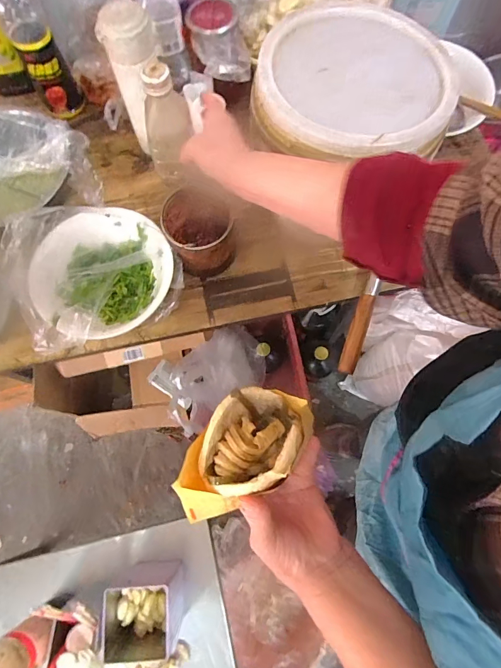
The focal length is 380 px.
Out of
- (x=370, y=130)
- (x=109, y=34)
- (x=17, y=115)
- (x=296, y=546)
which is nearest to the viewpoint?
(x=296, y=546)

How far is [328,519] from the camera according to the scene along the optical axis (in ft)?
1.09

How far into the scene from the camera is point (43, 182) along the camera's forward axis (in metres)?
0.63

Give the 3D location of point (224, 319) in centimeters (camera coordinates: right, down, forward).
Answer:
(-3.9, -2.1, 56.3)

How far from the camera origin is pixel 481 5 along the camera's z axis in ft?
2.73

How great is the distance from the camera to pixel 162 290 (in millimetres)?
530

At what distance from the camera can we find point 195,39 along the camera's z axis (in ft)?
1.91

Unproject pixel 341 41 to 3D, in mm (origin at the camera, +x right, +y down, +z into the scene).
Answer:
(107, -344, 448)

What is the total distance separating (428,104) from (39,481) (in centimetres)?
130.0

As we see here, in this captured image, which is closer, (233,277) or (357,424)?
(233,277)

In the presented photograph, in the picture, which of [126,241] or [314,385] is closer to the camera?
[126,241]

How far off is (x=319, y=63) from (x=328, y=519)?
484 millimetres

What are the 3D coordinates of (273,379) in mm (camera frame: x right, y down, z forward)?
(66, 131, 1068)

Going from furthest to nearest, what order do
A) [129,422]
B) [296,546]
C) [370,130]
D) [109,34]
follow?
[129,422] > [109,34] > [370,130] > [296,546]

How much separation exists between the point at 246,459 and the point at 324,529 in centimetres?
11.1

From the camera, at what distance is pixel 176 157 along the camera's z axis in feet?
1.66

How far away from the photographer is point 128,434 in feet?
3.83

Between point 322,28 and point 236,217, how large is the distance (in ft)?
0.87

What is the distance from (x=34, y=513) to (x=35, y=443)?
0.20 m

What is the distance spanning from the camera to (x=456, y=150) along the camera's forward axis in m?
0.66

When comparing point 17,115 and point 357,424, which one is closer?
point 17,115

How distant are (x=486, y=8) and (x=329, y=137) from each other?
2.665 ft

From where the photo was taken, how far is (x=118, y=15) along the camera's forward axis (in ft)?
1.52
